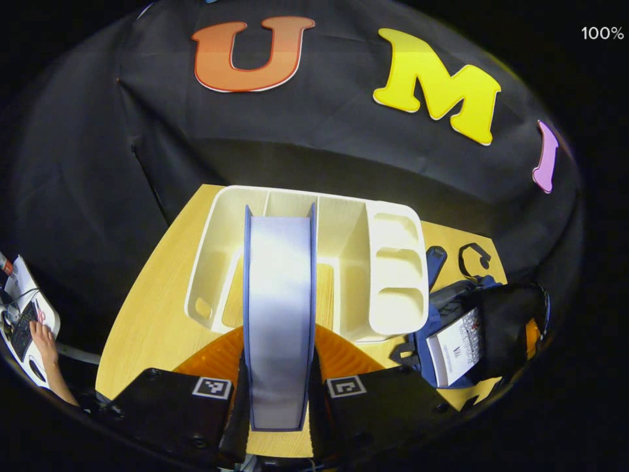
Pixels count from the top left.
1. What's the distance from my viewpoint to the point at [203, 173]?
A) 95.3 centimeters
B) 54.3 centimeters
B)
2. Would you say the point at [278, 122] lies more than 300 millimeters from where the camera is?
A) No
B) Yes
B)
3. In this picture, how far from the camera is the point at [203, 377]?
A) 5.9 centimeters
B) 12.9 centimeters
A)
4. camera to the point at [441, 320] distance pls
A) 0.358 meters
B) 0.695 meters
A)
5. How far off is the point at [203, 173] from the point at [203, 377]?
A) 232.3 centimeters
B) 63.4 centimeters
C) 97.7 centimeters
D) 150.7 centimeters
B)
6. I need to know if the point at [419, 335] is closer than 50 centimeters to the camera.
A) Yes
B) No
A)
